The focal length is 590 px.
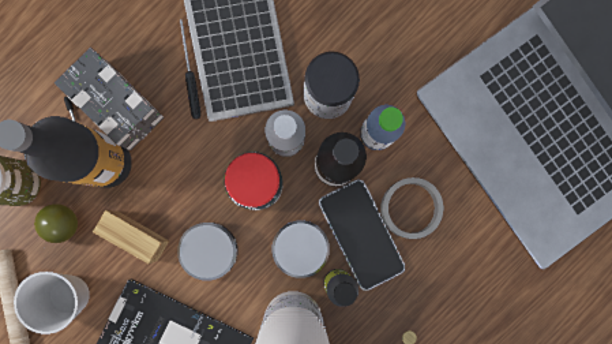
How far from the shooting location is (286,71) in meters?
0.910

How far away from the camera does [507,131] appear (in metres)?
0.910

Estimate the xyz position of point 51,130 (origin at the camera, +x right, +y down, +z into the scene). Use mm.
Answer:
(-282, -45, 679)

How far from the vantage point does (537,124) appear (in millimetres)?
912

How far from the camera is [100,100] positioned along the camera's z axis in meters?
0.839

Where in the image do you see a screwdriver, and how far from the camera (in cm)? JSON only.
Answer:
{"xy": [191, 85], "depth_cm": 90.4}

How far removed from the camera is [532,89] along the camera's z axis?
91.6cm

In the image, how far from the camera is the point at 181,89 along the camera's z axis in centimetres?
91.8

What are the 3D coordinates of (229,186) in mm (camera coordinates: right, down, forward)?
(-102, 20, 805)

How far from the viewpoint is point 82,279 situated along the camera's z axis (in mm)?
894

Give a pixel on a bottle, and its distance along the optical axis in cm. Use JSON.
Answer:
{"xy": [340, 159], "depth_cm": 71.3}

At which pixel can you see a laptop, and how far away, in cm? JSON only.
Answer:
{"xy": [607, 93], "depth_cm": 90.1}

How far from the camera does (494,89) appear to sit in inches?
35.98

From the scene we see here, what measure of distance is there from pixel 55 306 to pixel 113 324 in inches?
3.62
